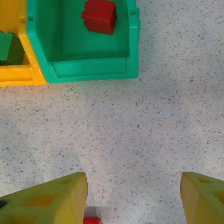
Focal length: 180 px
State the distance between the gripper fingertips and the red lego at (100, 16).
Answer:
9.1 inches
